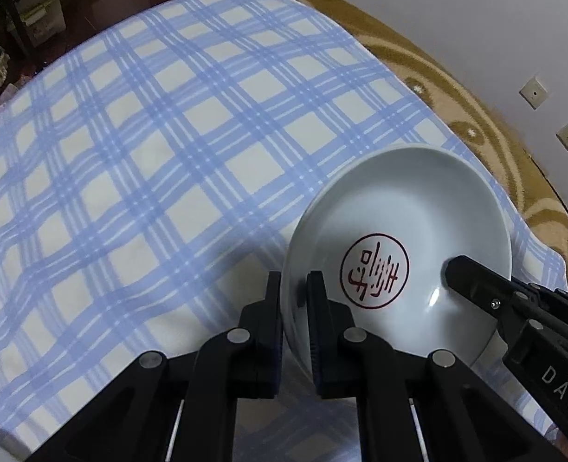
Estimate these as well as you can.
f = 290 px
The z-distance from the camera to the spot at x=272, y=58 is 8.6 in.
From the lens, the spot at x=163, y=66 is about 8.1 in away.
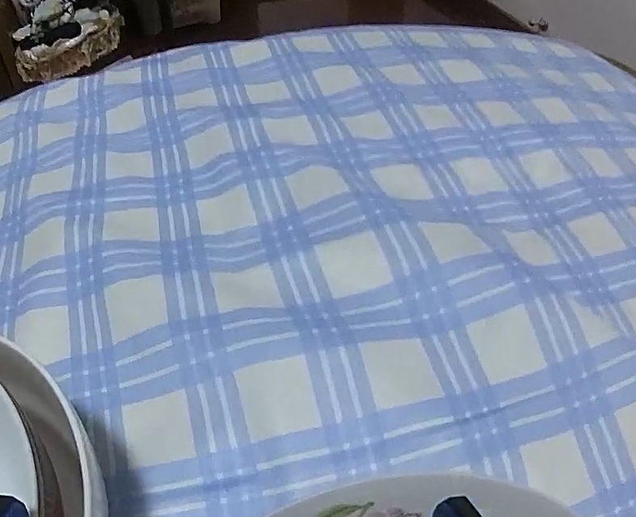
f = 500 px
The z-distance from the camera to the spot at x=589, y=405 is 7.1 in.
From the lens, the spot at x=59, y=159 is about 11.3 in away.
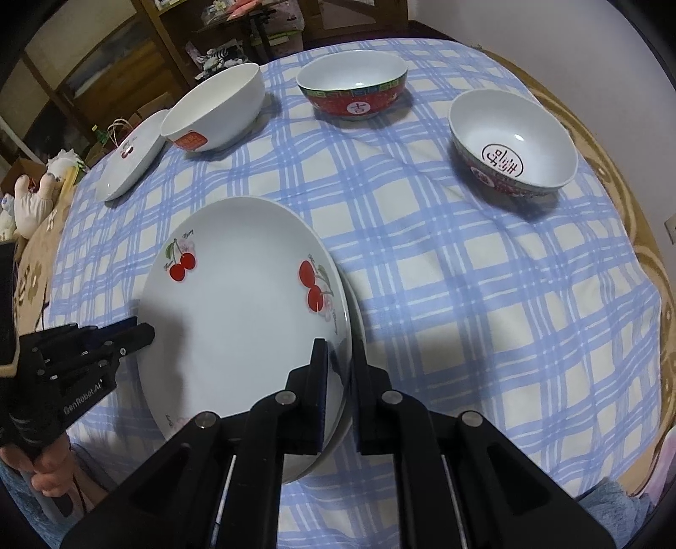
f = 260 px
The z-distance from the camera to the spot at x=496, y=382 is 5.4 in.
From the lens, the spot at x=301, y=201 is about 7.9 in away.
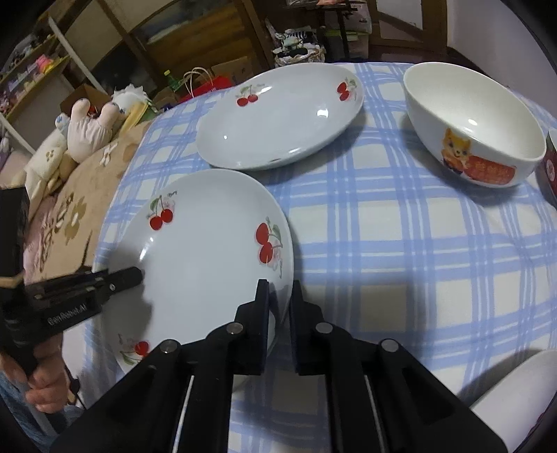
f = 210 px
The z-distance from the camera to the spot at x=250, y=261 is 5.9 in.
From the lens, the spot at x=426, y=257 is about 4.4 in away.
